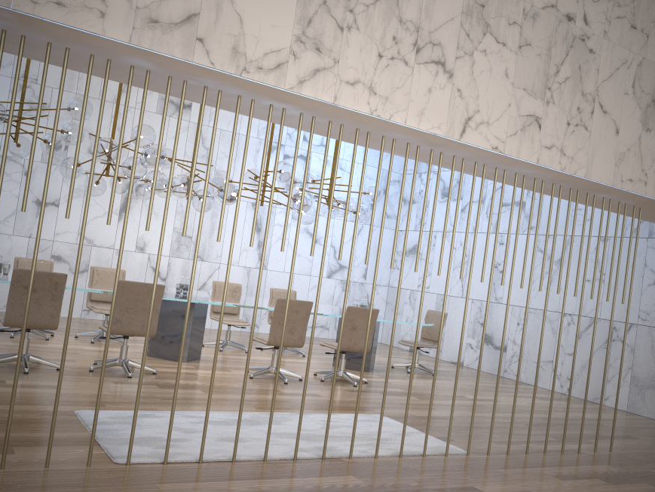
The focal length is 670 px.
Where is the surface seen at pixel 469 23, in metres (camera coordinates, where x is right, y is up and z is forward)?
(1.08, 1.70, 5.11)

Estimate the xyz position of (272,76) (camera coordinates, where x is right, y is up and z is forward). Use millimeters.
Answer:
(-352, 1082, 4277)

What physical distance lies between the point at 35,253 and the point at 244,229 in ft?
29.8

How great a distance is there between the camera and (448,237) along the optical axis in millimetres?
13274

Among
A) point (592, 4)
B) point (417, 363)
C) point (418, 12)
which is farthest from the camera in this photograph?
point (417, 363)

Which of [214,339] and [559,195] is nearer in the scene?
[559,195]

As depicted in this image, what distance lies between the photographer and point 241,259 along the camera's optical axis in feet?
42.3

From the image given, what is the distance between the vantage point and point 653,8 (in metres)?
6.27

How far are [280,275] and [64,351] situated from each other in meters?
9.41

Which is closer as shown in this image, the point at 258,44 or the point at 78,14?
the point at 78,14

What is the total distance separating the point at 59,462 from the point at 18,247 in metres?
7.73

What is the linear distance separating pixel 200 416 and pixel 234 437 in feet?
2.11

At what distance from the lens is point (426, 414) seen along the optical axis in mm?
7213

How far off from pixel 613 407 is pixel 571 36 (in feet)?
20.1

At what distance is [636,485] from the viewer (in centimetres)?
546

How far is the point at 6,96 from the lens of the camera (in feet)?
35.0

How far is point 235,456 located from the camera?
14.9ft

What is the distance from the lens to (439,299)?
1325 centimetres

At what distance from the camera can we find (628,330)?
969 cm

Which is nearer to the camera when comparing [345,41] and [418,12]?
[345,41]

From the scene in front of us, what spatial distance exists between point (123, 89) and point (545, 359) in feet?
27.8

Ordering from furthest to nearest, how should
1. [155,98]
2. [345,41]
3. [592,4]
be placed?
[155,98] > [592,4] > [345,41]

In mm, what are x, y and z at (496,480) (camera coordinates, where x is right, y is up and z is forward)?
(1269, -1759, 5025)
